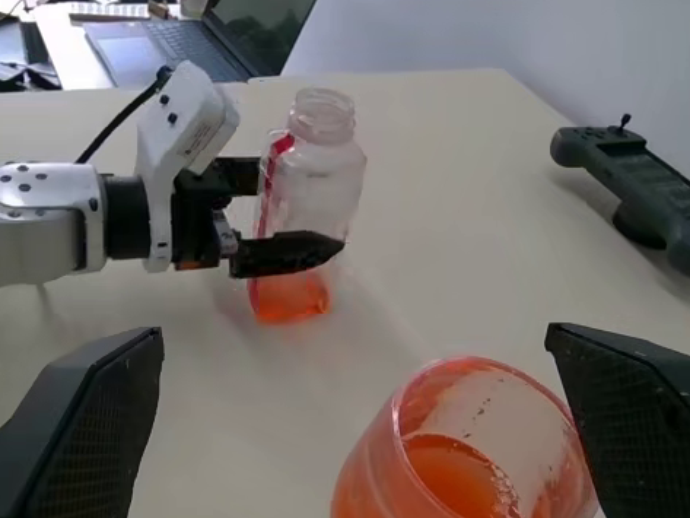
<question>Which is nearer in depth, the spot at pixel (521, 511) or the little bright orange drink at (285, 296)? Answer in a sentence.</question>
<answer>The spot at pixel (521, 511) is closest.</answer>
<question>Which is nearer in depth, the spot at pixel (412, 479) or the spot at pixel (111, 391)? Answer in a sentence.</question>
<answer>The spot at pixel (111, 391) is closest.</answer>
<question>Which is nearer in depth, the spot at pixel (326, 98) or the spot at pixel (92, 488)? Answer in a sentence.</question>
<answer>The spot at pixel (92, 488) is closest.</answer>
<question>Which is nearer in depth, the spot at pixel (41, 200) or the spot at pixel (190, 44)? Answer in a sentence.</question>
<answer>The spot at pixel (41, 200) is closest.</answer>
